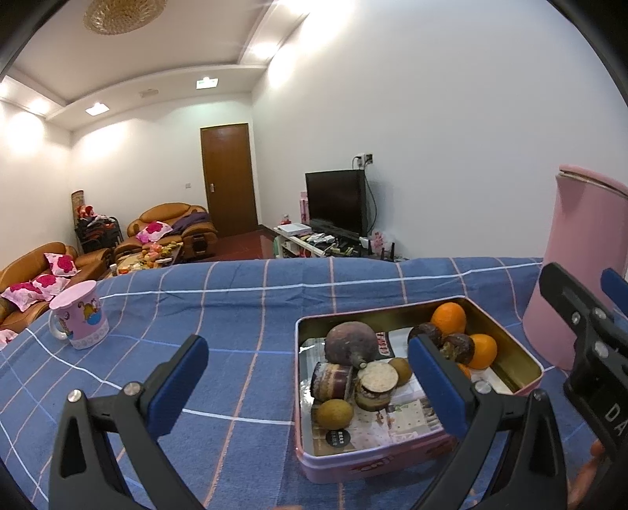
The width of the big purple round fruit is 5 centimeters.
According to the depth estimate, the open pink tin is 24 centimeters from the camera.
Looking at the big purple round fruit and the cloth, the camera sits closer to the big purple round fruit.
